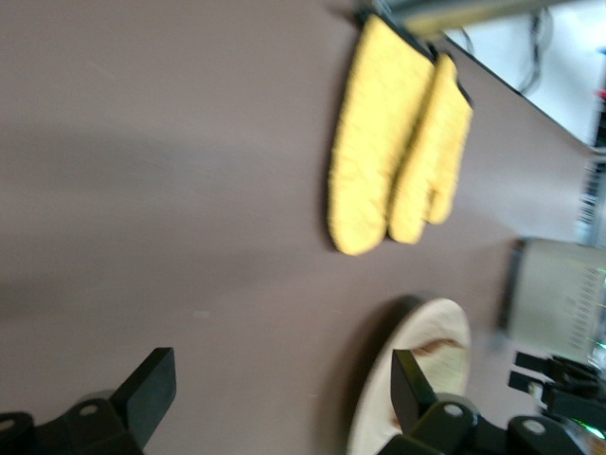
The real-world distance between the spot at pixel column 386, row 427 and the spot at pixel column 371, row 196 is approximately 0.33 meters.
The real-world distance between the spot at pixel column 290, row 309 and the spot at pixel column 213, row 385 is approximately 0.09 meters.
From the viewpoint of this photo, the spot at pixel column 381, row 266 is 0.45 meters away.
The depth of the spot at pixel column 213, row 385 is 0.30 meters.
The spot at pixel column 290, row 309 lies at roughly 0.35 meters from the camera.
As far as I can tell, the spot at pixel column 371, row 196 is 0.38 meters from the camera.
The straight-line distance between the spot at pixel column 381, row 266 and the spot at pixel column 460, row 282 is 0.27 meters.
The estimated depth of the spot at pixel column 386, row 427 from the camera is 0.50 meters.
